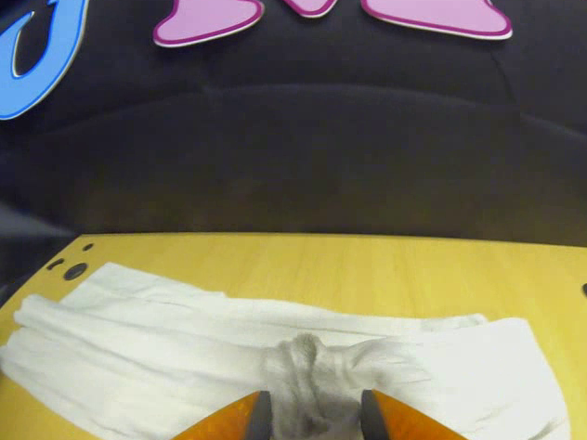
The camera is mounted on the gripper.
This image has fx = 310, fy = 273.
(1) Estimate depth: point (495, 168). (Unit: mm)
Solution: Roughly 307 millimeters
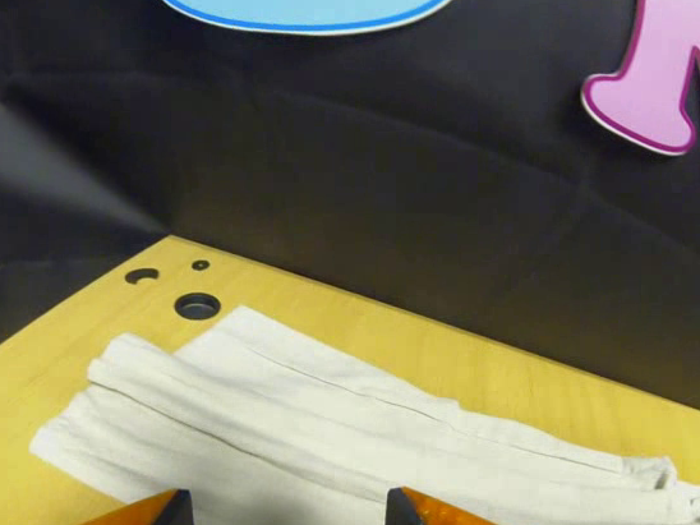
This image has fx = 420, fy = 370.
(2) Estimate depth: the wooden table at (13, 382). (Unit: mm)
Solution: Roughly 264 millimeters
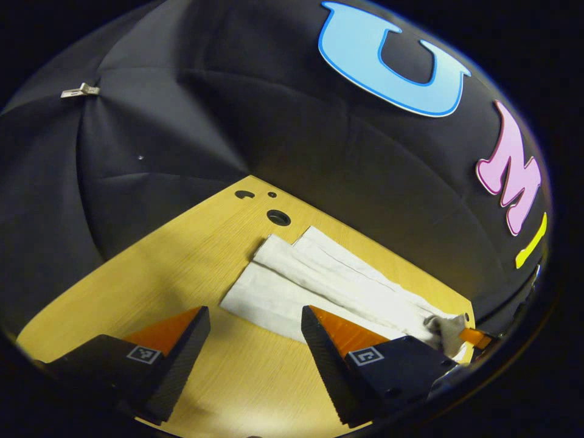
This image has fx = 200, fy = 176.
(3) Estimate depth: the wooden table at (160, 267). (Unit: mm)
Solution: Roughly 195 millimeters
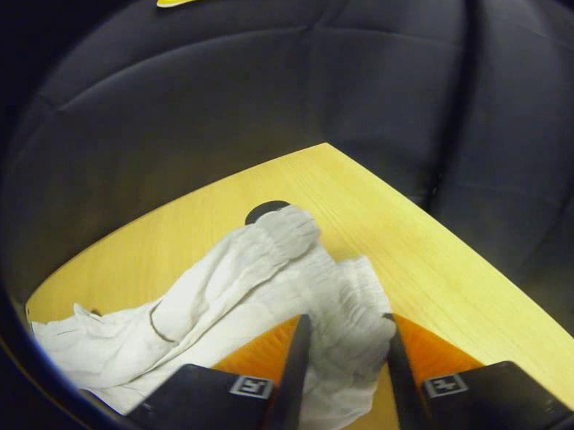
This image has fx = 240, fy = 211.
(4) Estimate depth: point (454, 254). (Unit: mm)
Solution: Roughly 154 millimeters
